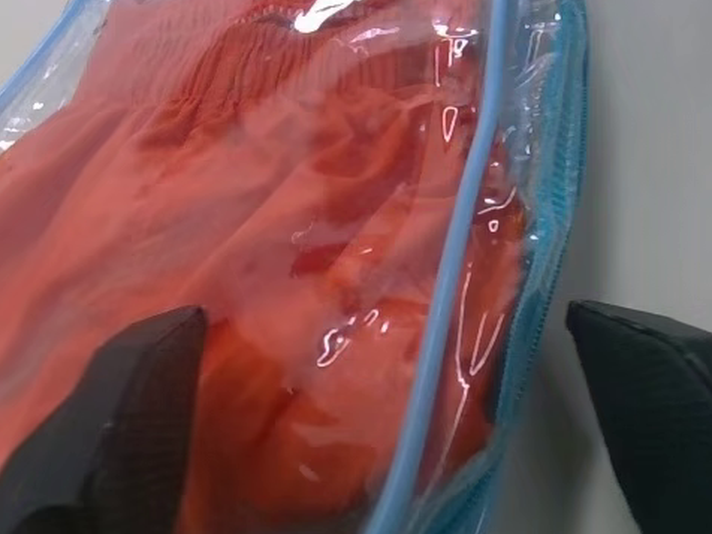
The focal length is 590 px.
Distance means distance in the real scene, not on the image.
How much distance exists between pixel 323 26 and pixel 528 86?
5.7 cm

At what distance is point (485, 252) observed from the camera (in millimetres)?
97

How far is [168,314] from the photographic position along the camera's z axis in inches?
3.49

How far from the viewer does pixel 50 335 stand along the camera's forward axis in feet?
0.391

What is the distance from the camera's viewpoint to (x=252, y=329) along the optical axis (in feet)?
0.337

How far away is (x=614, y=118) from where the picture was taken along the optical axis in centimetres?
15.6

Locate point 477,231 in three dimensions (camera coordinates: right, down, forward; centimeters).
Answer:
(2.0, -0.6, 9.9)

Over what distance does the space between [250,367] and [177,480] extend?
2.5cm

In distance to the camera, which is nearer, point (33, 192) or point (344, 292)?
point (344, 292)

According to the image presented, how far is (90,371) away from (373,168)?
6.8cm

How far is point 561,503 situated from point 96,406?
0.078m

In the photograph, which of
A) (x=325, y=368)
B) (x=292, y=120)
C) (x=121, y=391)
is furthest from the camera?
(x=292, y=120)

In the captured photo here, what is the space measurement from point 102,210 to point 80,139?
31mm

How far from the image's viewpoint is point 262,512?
0.284 ft

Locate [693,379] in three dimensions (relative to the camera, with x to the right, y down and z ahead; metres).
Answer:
(0.040, 0.013, 0.072)

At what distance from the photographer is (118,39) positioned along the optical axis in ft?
0.586

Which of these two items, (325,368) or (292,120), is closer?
(325,368)

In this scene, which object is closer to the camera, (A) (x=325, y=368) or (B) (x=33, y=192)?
(A) (x=325, y=368)

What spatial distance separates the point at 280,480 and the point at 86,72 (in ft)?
0.479

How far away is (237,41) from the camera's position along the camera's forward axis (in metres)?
0.159

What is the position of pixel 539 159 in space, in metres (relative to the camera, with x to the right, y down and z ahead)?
(0.034, -0.020, 0.111)

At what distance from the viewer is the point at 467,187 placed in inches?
4.05

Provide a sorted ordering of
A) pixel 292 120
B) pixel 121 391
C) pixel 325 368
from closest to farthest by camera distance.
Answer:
1. pixel 121 391
2. pixel 325 368
3. pixel 292 120
